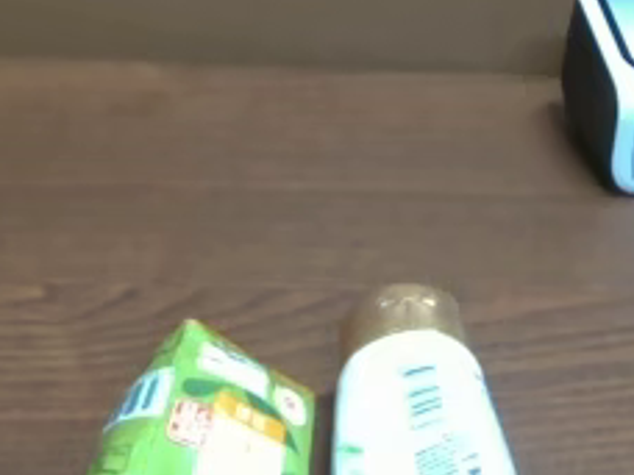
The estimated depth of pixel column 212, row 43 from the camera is 24.4 in.
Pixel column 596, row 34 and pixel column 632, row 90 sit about 1.8 in from each other.
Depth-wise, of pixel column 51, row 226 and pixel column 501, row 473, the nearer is pixel column 501, row 473.
